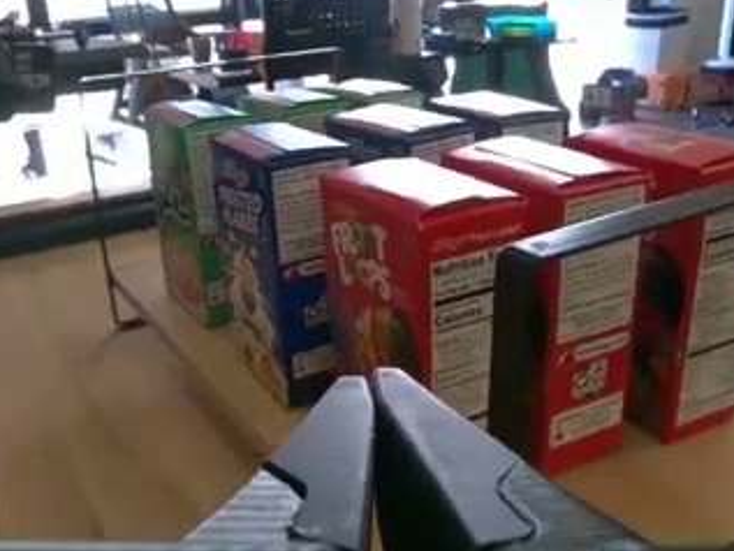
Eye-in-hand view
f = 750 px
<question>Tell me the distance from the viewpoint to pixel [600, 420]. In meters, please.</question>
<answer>about 0.313 m</answer>
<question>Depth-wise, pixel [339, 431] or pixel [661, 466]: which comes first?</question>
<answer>pixel [339, 431]</answer>
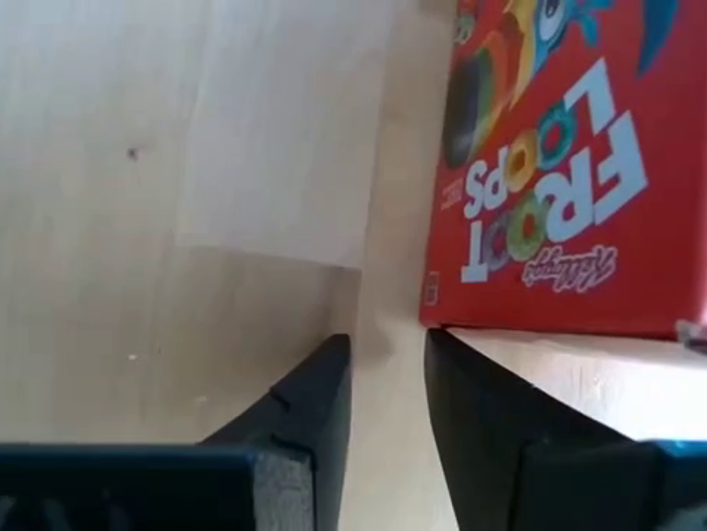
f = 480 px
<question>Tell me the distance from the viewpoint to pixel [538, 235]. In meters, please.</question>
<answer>about 0.076 m</answer>
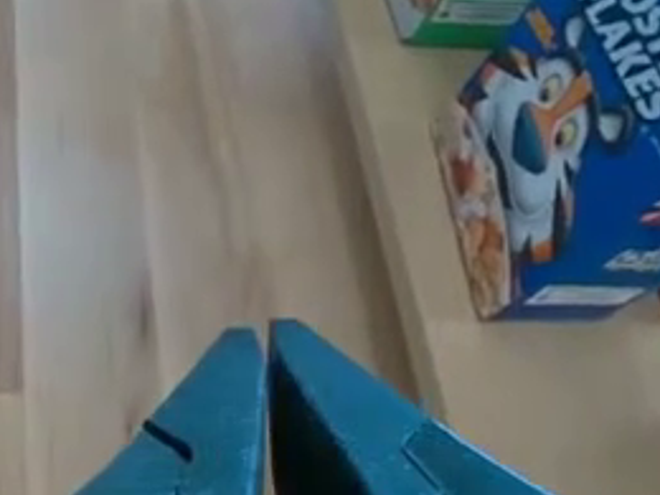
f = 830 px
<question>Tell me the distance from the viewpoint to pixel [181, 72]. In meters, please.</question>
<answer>about 0.322 m</answer>
